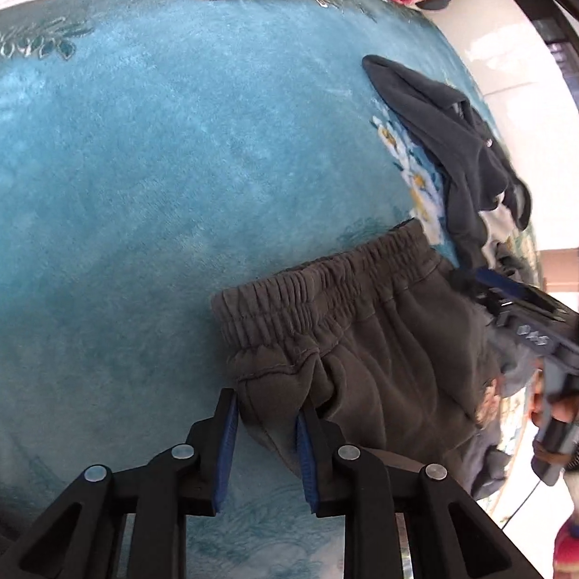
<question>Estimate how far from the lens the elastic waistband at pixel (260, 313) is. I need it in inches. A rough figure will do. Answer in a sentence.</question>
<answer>Seen from the camera, the elastic waistband at pixel (260, 313) lies at a depth of 5 inches.</answer>
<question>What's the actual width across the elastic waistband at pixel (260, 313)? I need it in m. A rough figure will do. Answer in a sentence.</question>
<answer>To fit around the elastic waistband at pixel (260, 313), the fingers should spread 0.04 metres.</answer>
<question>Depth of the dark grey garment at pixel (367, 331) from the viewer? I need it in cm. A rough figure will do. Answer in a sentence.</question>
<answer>The distance from the camera to the dark grey garment at pixel (367, 331) is 18 centimetres.</answer>
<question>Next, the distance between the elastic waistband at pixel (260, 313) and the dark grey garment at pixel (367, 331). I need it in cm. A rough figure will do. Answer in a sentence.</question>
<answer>The segment joining the elastic waistband at pixel (260, 313) and the dark grey garment at pixel (367, 331) has a length of 8 centimetres.</answer>
